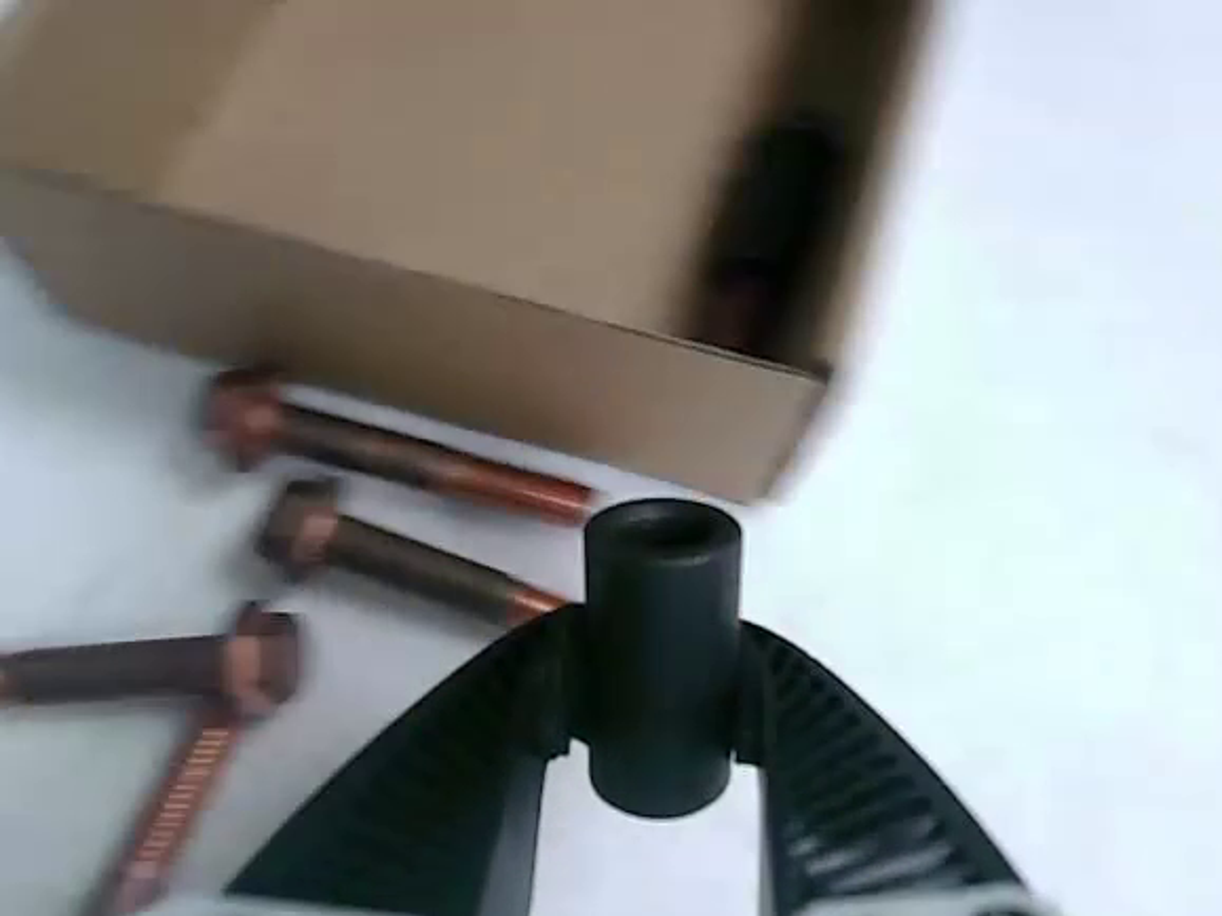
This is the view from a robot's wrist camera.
point-to-point distance the black sleeve at pixel (661,634)–the cardboard box at pixel (488,188): 13.1cm
the black sleeve at pixel (661,634) grip opening: 2.0cm
greater camera distance (the cardboard box at pixel (488,188), the black sleeve at pixel (661,634)): The cardboard box
the black sleeve at pixel (661,634) max extent: 4.1cm
